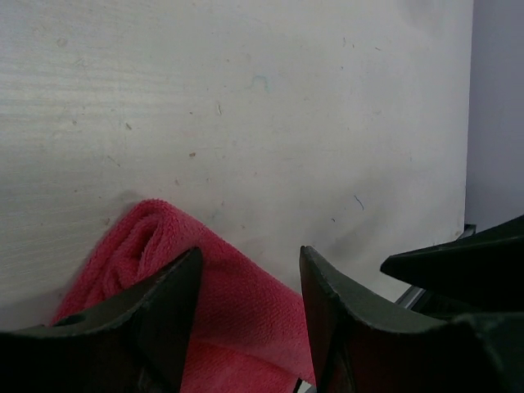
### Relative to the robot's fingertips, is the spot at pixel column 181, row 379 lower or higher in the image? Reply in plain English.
In the image, the spot at pixel column 181, row 379 appears lower than the robot's fingertips.

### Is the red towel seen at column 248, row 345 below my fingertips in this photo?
Yes.

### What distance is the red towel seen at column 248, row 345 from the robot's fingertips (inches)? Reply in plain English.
Straight-line range from the fingertips to the red towel seen at column 248, row 345: 1.8 inches.

